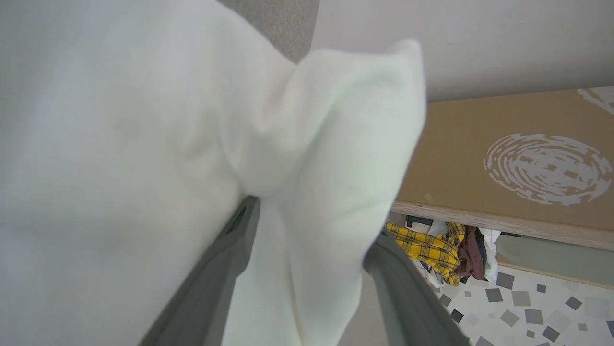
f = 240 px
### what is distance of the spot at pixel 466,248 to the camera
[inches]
34.8 inches

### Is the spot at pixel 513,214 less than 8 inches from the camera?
No

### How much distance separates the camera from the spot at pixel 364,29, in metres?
0.449 metres

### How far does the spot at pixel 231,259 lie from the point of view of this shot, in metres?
0.076 metres

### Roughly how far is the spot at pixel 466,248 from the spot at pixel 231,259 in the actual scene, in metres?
1.042 metres

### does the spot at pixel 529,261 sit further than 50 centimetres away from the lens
Yes

